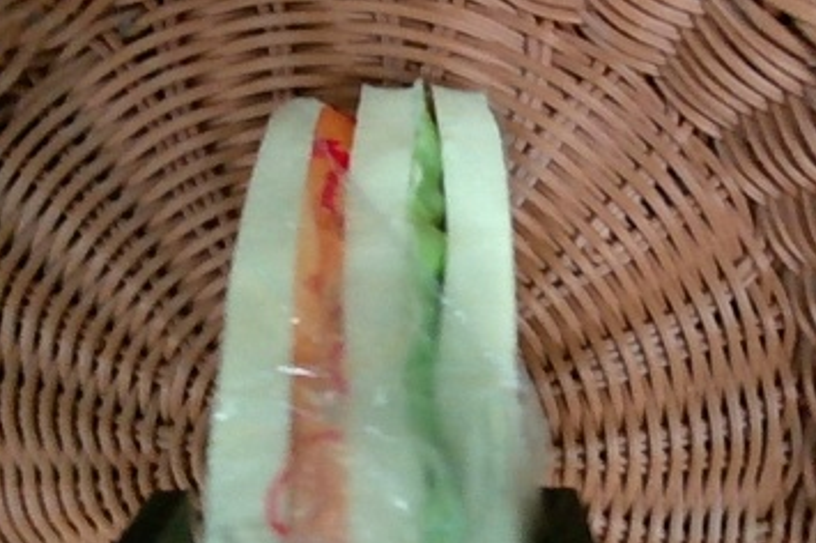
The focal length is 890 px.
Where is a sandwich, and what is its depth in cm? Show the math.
Location: (364, 392)
Edges: (214, 393), (536, 405)
Apparent span = √((536 - 214)² + (405 - 393)²) = 322 px
Actual span ≈ 5.5 cm
Depth = focal length · actual span / apparent span = 890 · 5.5 / 322 = 15.2 cm
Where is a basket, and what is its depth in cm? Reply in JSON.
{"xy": [734, 185], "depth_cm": 19.6}
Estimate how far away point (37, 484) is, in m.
0.214
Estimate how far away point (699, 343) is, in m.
0.206
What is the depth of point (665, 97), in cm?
19.4
